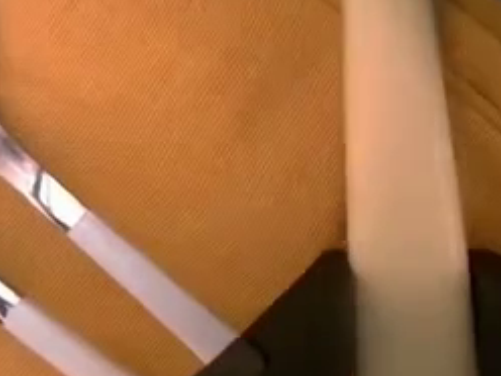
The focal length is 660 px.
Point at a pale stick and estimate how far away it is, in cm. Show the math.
Pixel: (396, 91)
Opposite edges: (346, 184), (455, 170)
Span in the image = √((455 - 346)² + (184 - 170)²) = 110 px
Actual span ≈ 1.6 cm
Depth = focal length · actual span / span in the image = 660 · 1.6 / 110 = 9.6 cm
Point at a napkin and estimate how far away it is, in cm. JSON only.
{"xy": [198, 91], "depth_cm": 10.5}
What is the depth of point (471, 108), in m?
0.105
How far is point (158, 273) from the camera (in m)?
0.106
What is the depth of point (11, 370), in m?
0.105
